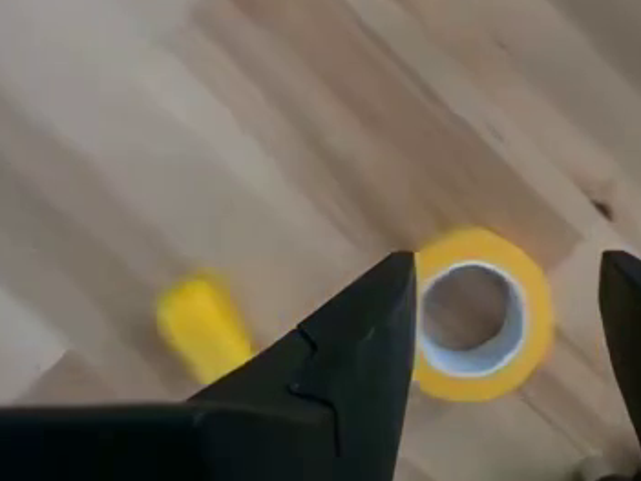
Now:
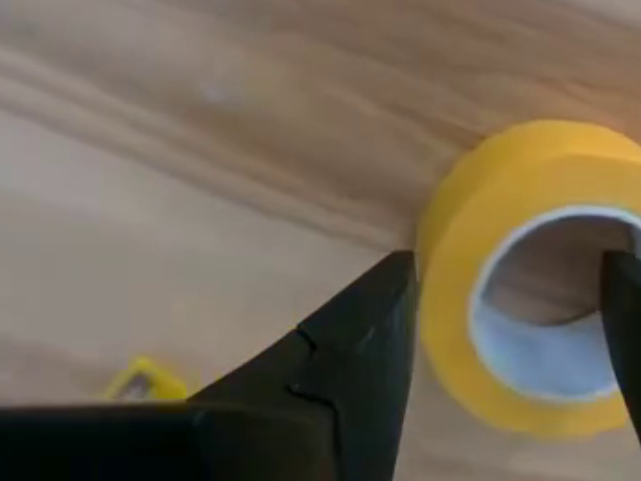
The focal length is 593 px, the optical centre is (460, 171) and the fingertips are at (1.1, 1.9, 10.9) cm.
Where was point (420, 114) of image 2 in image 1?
[430, 203]
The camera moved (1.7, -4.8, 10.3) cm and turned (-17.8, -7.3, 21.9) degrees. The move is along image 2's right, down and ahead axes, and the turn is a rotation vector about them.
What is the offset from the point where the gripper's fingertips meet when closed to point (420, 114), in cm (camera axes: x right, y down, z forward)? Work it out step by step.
Same point in image 1: (430, 203)
Lens distortion: small
Without the rotation = (430, 203) rotated by (17.8, 7.3, -21.9) degrees = (483, 14)
Shift in y = 14 - 114 = -100 px
Pixels from centre = 14 - 171 = -157 px
Depth = (focal length * move down - pixels from centre * move ahead) / shift = (593 * (-4.8) - (-157) * 10.3) / (-100) = (-2846.4 - (-1617.1)) / (-100) = -1229.3 / (-100) = 12.3 cm
Right of the camera = (x - centre x) * depth / focal length = (420 - 460) * 12.3 / 593 = -0.8 cm
Down from the camera = (y - centre y) * depth / focal length = (114 - 171) * 12.3 / 593 = -1.2 cm
From the fingertips = (right, down, depth) - fingertips = (-0.8, -1.2, 12.3) - (1.1, 1.9, 10.9) = (-1.9, -3.1, 1.4) cm
Between the fingers? no
